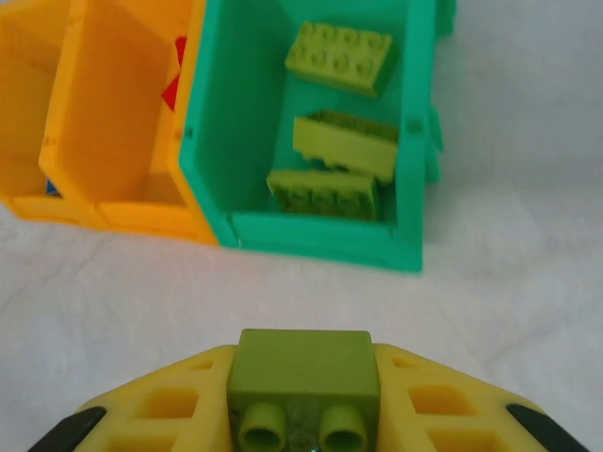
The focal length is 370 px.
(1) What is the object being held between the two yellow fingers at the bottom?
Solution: A green toy building brick
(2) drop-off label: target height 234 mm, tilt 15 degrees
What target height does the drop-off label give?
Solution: The label gives a target height of 234 mm.
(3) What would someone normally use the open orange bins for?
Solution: They are normally used for storing and sorting small items.
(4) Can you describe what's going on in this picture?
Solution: A yellow gripper is holding a green toy brick above a pale, marbled surface. Beyond it are open orange and teal-green bins, with three green bricks in the teal one. Bits of red and blue can be seen inside the orange bins.
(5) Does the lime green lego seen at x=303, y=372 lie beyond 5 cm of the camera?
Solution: Yes.
